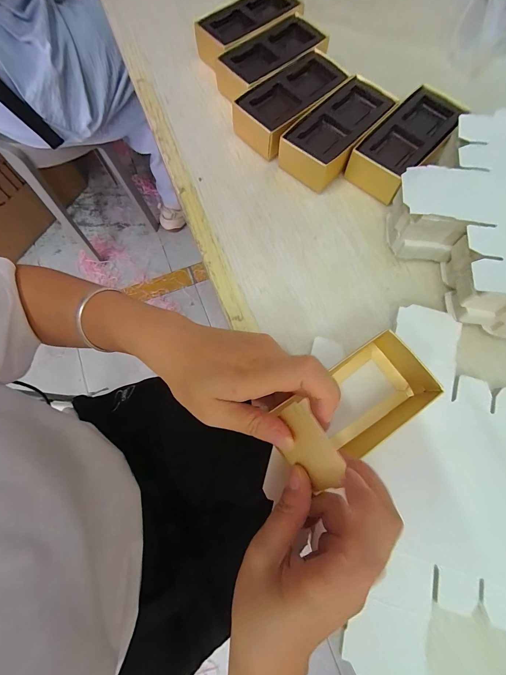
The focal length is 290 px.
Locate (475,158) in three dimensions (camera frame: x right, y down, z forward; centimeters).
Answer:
(18.5, -14.9, 24.9)

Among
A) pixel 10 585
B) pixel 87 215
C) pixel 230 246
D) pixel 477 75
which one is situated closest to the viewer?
pixel 10 585

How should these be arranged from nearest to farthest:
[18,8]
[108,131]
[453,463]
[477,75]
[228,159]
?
1. [453,463]
2. [228,159]
3. [477,75]
4. [18,8]
5. [108,131]

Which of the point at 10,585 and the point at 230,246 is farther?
the point at 230,246

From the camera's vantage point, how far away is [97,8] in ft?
1.795

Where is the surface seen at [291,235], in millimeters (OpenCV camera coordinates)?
(37, -98, 282)

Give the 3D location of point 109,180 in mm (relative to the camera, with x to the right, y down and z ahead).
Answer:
(-590, -646, 1198)

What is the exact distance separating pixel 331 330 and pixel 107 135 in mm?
801

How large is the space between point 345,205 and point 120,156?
1.242 m

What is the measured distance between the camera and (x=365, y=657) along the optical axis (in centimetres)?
17.7

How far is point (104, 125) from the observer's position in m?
0.666

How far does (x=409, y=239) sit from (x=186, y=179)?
223mm

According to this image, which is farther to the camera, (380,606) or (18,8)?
(18,8)

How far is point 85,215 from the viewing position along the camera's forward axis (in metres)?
1.141

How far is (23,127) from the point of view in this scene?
1.959ft

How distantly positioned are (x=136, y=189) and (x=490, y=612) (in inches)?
55.03

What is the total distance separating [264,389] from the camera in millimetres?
165

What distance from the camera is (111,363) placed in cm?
91.4

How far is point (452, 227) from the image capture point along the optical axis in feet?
0.775

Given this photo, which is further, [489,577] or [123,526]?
[123,526]

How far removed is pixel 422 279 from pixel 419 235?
40 mm

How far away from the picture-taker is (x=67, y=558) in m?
0.218

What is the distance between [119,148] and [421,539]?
1457 mm
